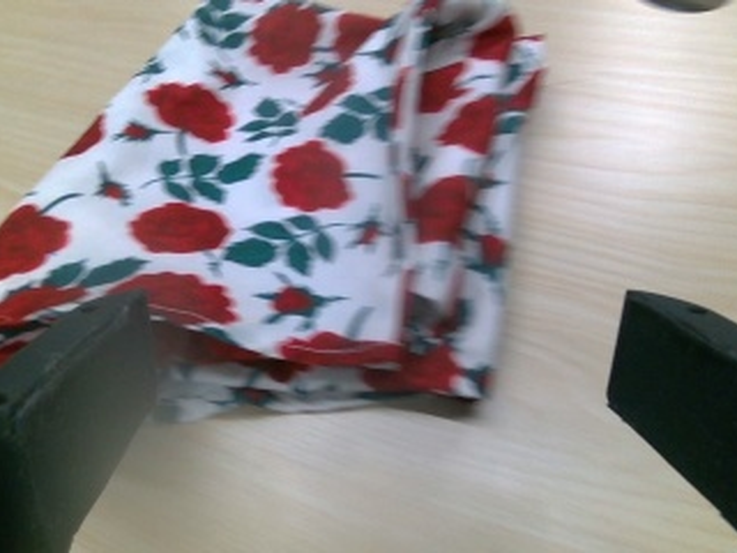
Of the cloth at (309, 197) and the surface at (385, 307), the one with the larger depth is the cloth at (309, 197).
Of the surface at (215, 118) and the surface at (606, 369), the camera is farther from the surface at (215, 118).
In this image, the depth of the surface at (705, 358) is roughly 7.5 cm.
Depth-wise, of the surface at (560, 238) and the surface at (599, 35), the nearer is the surface at (560, 238).
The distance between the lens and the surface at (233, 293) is 17.7 cm.
